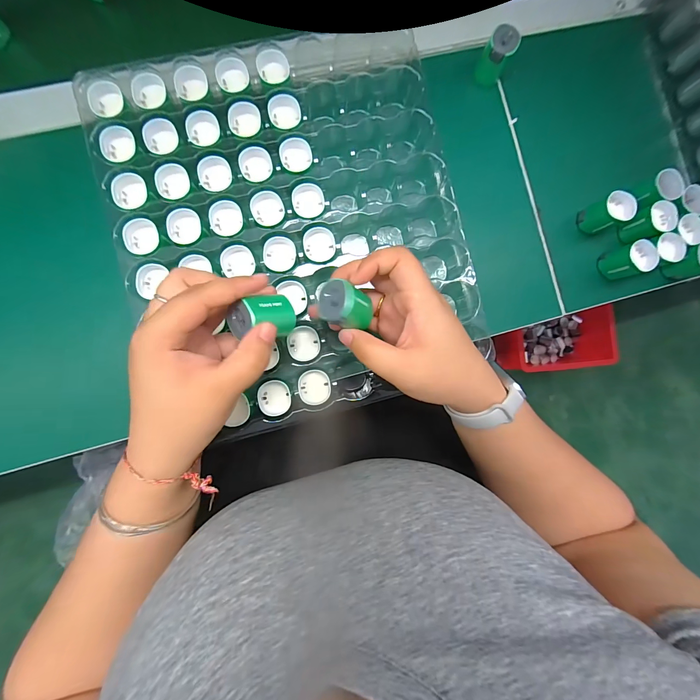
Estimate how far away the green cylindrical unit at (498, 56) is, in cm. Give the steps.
Opposite edges: (513, 25), (480, 84)
Physical size ≈ 6.6 cm
Size in pixels = √((513 − 480)² + (84 − 25)²) = 68 px
Focal length ≈ 320 px
Depth = focal length × physical size ÷ size in pixels = 320 × 6.6 ÷ 68 = 31.1 cm
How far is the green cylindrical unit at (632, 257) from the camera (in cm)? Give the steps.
Opposite edges: (600, 274), (657, 250)
Physical size ≈ 6.2 cm
Size in pixels = √((657 − 600)² + (274 − 250)²) = 62 px
Depth = focal length × physical size ÷ size in pixels = 320 × 6.2 ÷ 62 = 32.0 cm
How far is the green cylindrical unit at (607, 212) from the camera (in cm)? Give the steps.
Opposite edges: (576, 223), (637, 200)
Physical size ≈ 6.5 cm
Size in pixels = √((637 − 576)² + (223 − 200)²) = 65 px
Depth = focal length × physical size ÷ size in pixels = 320 × 6.5 ÷ 65 = 32.0 cm
